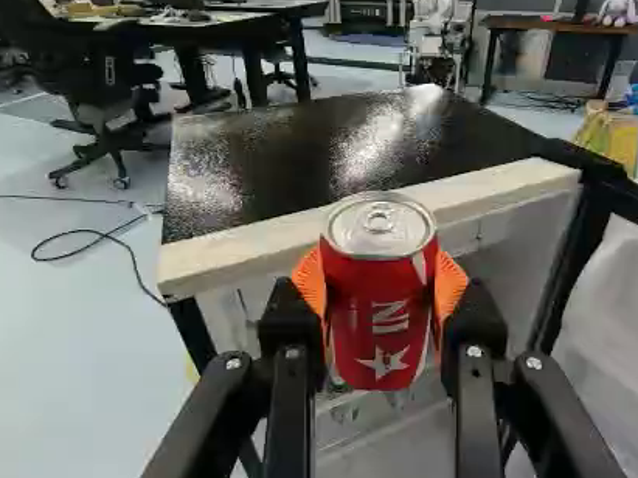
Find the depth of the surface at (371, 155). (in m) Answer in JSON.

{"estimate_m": 0.450}

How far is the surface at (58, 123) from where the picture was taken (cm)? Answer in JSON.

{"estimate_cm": 297.8}

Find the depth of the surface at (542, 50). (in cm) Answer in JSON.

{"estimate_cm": 276.8}

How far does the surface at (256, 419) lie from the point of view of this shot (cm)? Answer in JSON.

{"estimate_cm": 13.0}

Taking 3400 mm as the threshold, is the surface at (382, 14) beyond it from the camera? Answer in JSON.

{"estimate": true}

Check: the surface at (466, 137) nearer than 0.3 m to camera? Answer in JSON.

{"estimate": false}

